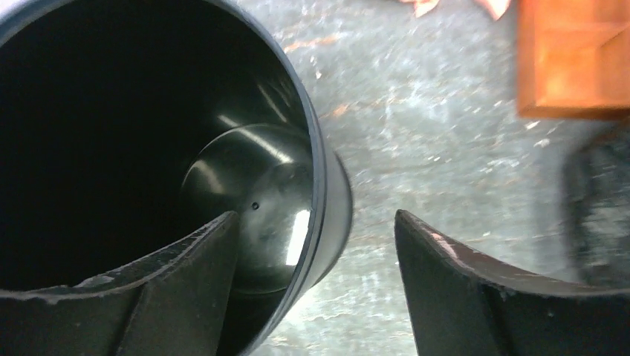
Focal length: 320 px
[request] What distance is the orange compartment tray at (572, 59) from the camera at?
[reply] 37.8 centimetres
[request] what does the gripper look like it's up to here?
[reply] it seems to be picking up or moving a dark, round, hollow container by its wall.
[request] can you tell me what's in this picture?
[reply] a close-up from a gripper camera shows a dark hollow container near two black gripper fingers, over a worn grey surface with part of an orange tray and a blurry dark object off to the right.
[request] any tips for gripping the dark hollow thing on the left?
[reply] put one finger inside and one outside the wall, then squeeze gently so it doesn't bend or slip.
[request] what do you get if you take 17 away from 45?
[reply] 45 minus 17 is 28.
